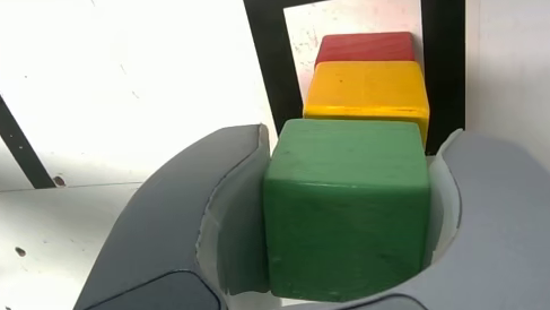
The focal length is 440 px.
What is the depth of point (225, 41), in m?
0.222
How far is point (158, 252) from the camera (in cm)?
8.0
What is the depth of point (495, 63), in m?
0.201
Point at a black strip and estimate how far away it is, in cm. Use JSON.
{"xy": [22, 155], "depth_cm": 30.0}
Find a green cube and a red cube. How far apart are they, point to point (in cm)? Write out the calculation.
Green cube: pixel (364, 246), depth ≈ 10.6 cm
Red cube: pixel (378, 45), depth ≈ 19.3 cm
Gap across the image ≈ 7.7 cm
Depth gap = 19.3 − 10.6 = 8.7 cm
Total distance = √(gap across the image² + depth gap²) = √(7.7² + 8.7²) = 11.6 cm
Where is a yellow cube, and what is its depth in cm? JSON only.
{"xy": [386, 91], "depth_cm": 14.7}
